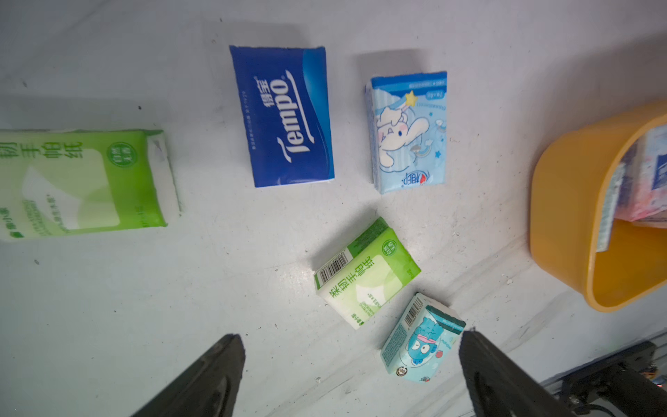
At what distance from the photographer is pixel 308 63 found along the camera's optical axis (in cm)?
13.3

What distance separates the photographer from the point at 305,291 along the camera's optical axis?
205mm

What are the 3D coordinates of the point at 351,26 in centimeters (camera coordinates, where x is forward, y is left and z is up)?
(15.8, -0.5, 11.5)

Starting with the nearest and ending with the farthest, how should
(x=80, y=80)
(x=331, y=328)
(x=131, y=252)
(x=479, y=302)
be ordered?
(x=80, y=80)
(x=131, y=252)
(x=331, y=328)
(x=479, y=302)

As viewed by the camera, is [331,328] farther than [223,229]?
Yes

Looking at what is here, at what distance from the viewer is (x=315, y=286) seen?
18.7 centimetres

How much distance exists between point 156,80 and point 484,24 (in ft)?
0.759

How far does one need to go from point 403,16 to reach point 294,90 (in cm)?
9.9

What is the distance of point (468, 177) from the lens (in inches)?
8.46

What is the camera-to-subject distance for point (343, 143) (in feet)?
0.584

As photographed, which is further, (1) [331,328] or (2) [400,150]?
(1) [331,328]

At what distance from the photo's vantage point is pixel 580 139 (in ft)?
0.658

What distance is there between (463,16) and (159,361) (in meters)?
0.346

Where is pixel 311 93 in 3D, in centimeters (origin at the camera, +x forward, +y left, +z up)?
(13.7, 1.9, 6.3)

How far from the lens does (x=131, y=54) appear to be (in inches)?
5.26

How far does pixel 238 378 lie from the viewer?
9.1 centimetres

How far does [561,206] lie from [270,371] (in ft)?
0.975

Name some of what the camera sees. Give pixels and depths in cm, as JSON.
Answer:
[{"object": "dark blue Tempo packet", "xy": [284, 116], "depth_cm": 13.6}]
